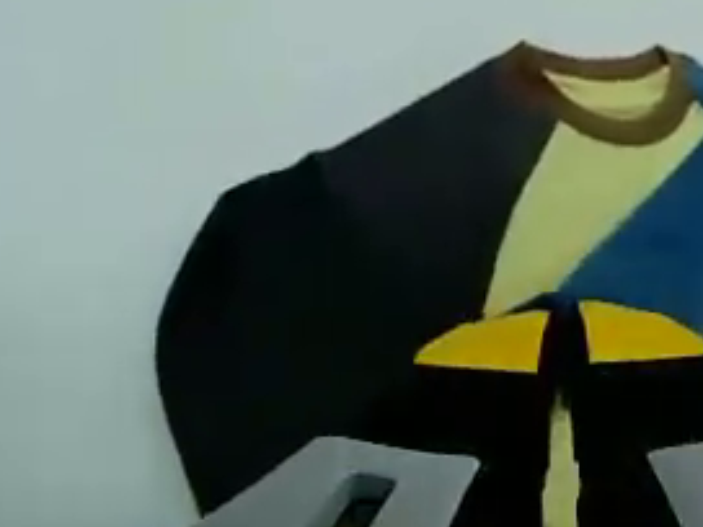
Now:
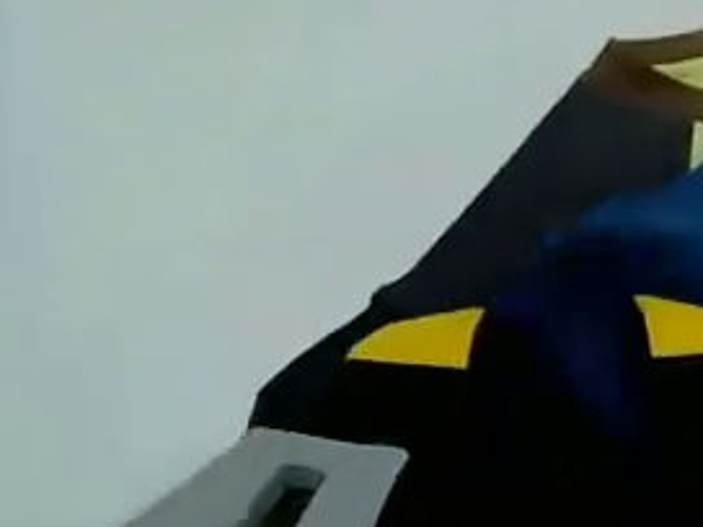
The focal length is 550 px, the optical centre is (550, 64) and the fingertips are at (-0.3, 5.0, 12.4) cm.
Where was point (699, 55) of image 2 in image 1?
[579, 76]
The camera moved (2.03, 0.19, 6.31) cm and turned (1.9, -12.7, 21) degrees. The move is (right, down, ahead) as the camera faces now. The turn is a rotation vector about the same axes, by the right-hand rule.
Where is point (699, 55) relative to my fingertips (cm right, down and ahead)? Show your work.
Match in image 1: (579, 76)
Lens distortion: small
Without the rotation = (579, 76) rotated by (-1.9, 12.7, -21) degrees = (708, 60)
Disparity in x = 708 − 699 = 9 px, too small to triangulate
Depth by eye ≈ 24.4 cm
Right of the camera ≈ 6.8 cm
Down from the camera ≈ -0.4 cm
From the fingertips = (right, down, depth) − fingertips = (6.8, -0.4, 24.4) − (-0.3, 5.0, 12.4) = (7.1, -5.4, 12.0) cm
Between the fingers? no
